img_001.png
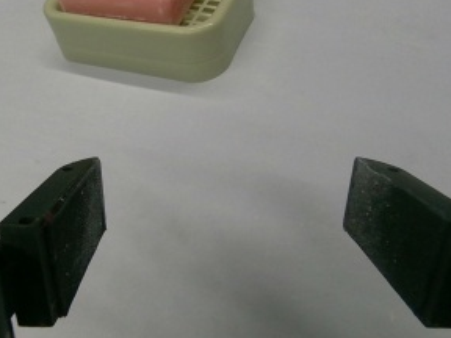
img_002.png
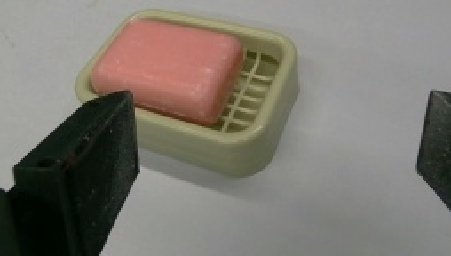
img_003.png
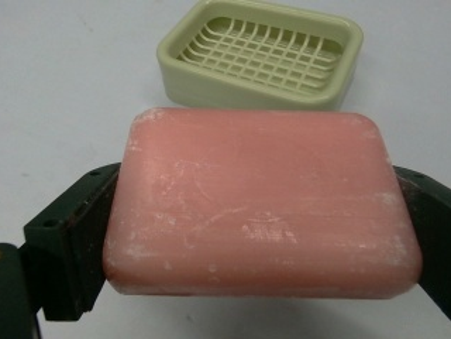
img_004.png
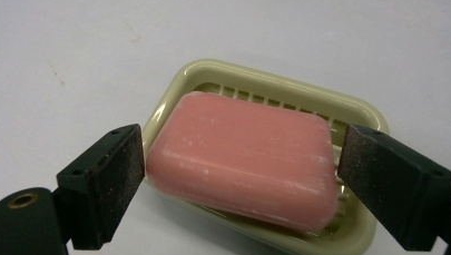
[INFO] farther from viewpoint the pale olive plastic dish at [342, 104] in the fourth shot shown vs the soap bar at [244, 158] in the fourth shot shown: pale olive plastic dish
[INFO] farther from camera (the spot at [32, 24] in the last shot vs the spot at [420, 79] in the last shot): spot at [32, 24] in the last shot
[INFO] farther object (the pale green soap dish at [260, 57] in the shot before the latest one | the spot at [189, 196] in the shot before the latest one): pale green soap dish at [260, 57] in the shot before the latest one
